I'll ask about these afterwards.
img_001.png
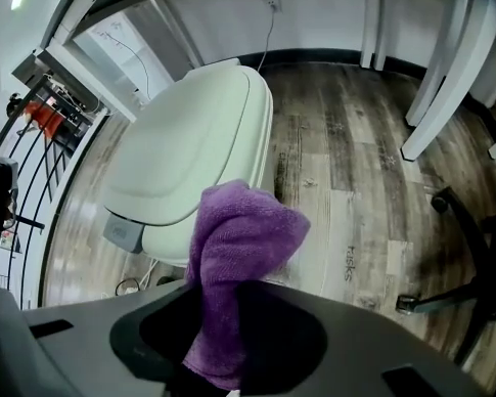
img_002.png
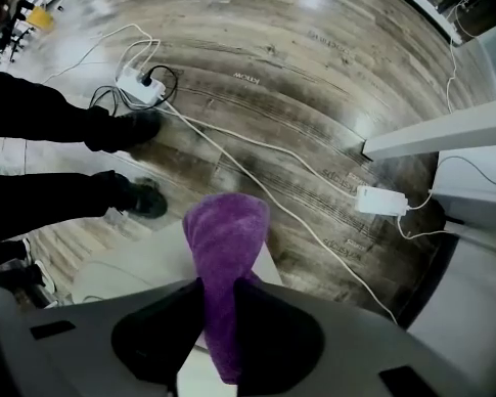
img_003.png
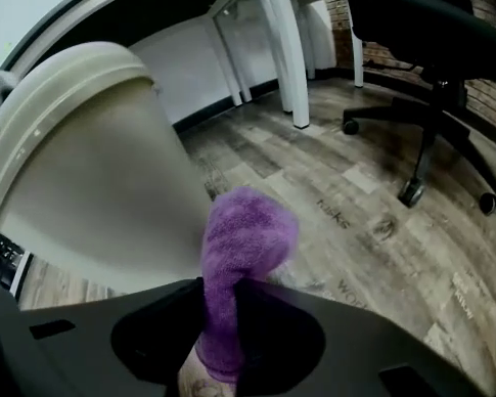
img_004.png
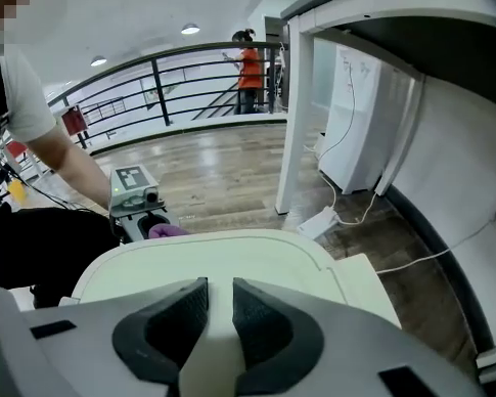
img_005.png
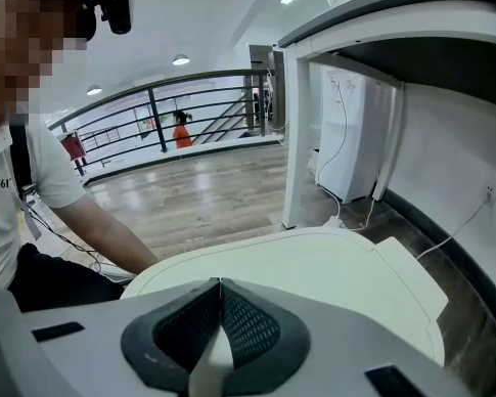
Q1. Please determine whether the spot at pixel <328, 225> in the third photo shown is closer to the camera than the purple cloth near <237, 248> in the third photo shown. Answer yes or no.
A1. no

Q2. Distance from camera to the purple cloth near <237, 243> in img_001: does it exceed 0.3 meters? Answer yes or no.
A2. no

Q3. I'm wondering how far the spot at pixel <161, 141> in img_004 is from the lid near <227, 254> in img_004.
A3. Close to 1.863 meters.

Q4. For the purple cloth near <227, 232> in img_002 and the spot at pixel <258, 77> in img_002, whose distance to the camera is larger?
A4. The spot at pixel <258, 77> in img_002 is the more distant one.

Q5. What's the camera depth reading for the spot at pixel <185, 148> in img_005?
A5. The camera is 1.972 meters from the spot at pixel <185, 148> in img_005.

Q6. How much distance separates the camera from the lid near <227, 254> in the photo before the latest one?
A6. Looks like 0.137 meters.

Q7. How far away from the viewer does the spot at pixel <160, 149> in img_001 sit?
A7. Roughly 0.141 meters.

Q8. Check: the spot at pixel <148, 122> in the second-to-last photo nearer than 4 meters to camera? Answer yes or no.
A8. yes

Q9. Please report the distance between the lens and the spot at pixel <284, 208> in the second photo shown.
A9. Maybe 0.481 meters.

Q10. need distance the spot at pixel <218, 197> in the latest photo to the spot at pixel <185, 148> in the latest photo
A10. Best guess: 1.356 meters.

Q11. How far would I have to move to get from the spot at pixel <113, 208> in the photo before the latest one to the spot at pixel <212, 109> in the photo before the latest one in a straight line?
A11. I get 2.114 meters.

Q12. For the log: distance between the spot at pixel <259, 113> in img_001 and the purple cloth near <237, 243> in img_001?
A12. Roughly 0.125 meters in a straight line.

